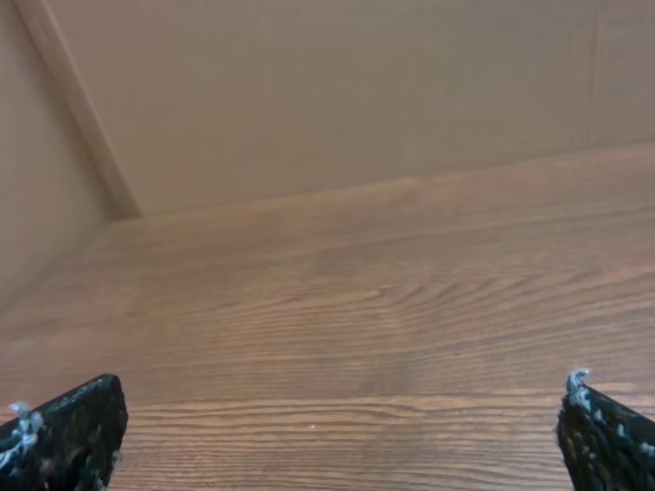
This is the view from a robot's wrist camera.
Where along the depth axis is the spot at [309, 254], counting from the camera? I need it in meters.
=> ~0.496 meters.
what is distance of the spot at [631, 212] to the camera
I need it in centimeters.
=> ~40.8 centimeters.
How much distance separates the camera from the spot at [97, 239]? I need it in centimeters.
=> ~70.5 centimeters.
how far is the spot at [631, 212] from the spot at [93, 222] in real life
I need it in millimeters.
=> ~741 millimeters.
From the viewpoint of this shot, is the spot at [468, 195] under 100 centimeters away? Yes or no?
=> Yes.
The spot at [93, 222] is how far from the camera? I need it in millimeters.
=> ~730 millimeters.
